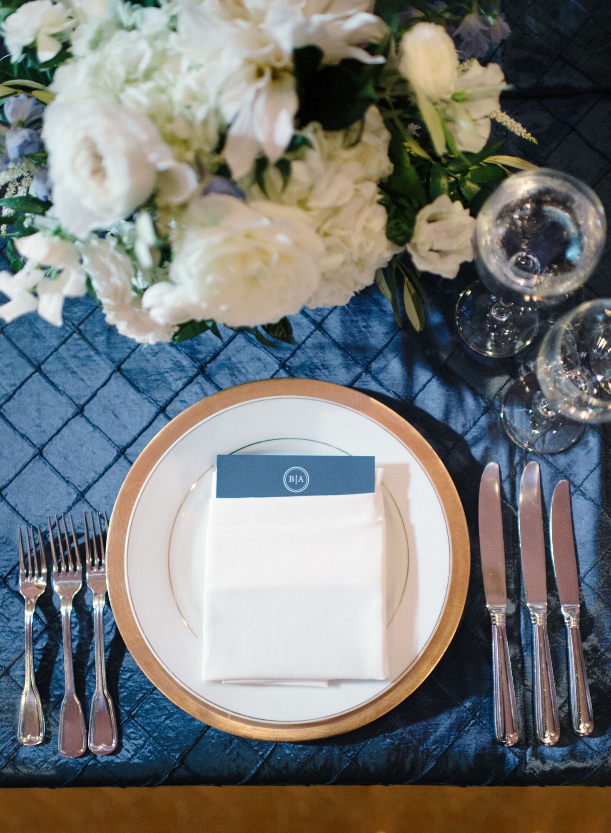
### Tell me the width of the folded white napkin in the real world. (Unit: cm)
The true width of the folded white napkin is 16.2 centimetres.

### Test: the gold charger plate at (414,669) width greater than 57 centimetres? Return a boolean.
false

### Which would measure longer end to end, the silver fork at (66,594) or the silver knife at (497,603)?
In the comparison of the silver fork at (66,594) and the silver knife at (497,603), the larger is the silver knife.

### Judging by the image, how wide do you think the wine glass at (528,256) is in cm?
To fit around the wine glass at (528,256), the fingers should spread 9.5 centimetres.

